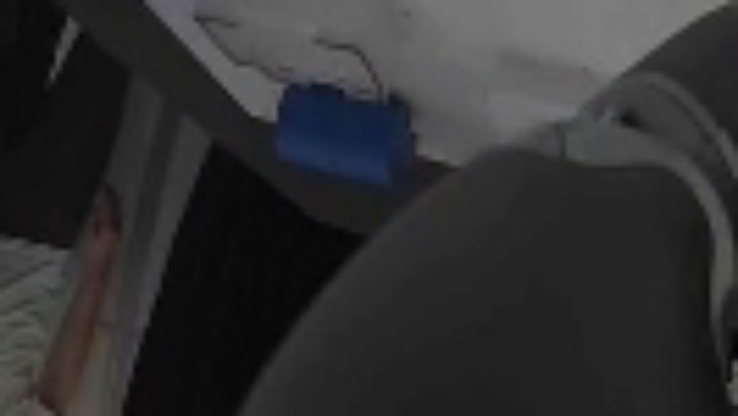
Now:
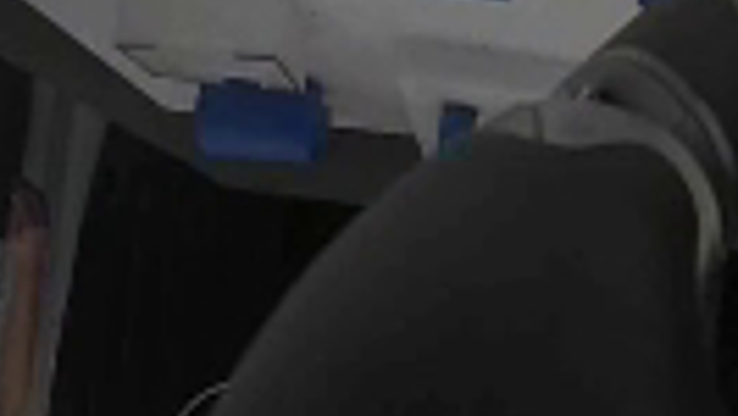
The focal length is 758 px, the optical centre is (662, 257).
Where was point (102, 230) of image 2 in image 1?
[191, 258]
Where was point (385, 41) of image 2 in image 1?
[479, 55]
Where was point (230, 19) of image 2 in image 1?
[314, 1]
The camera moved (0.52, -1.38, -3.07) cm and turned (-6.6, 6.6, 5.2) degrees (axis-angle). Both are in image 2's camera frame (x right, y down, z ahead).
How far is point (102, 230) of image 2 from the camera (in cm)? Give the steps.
Same point in image 1: (191, 258)
Lens distortion: too large to triangulate
Depth ≈ 149.9 cm
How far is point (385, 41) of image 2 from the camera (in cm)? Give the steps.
Same point in image 1: (479, 55)
Lens distortion: too large to triangulate
Depth ≈ 28.3 cm
